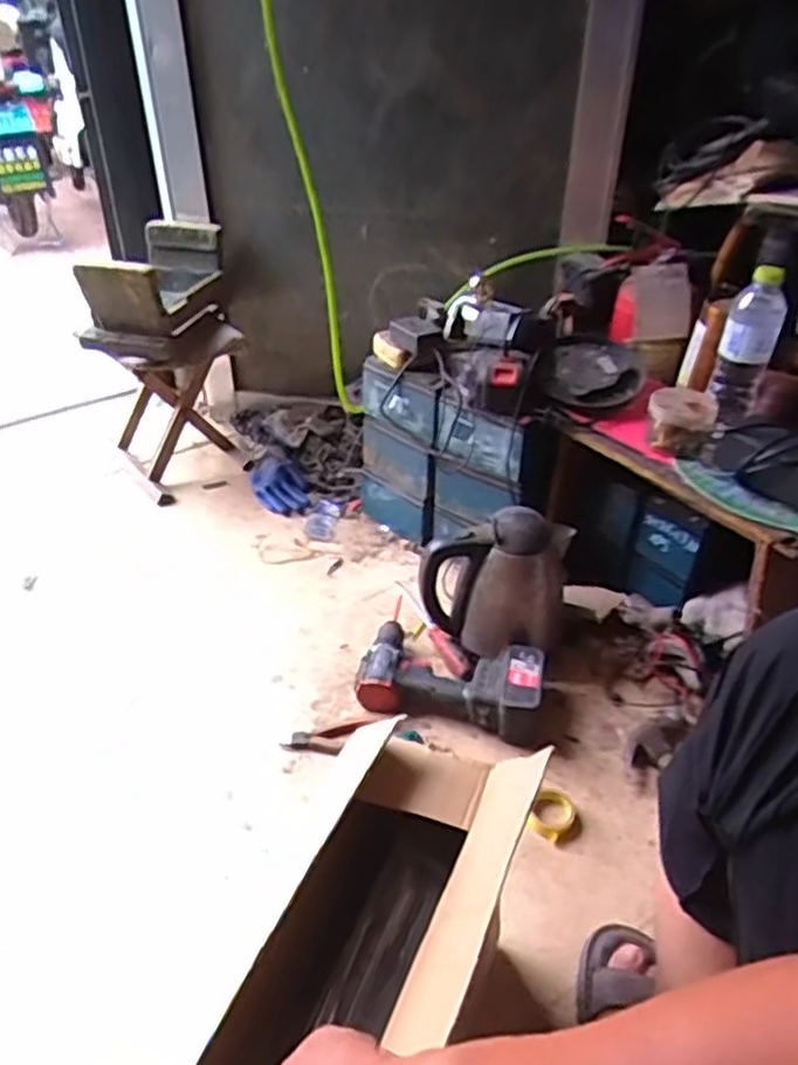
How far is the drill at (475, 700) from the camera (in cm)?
105.4
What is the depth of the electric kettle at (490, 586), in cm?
108.5
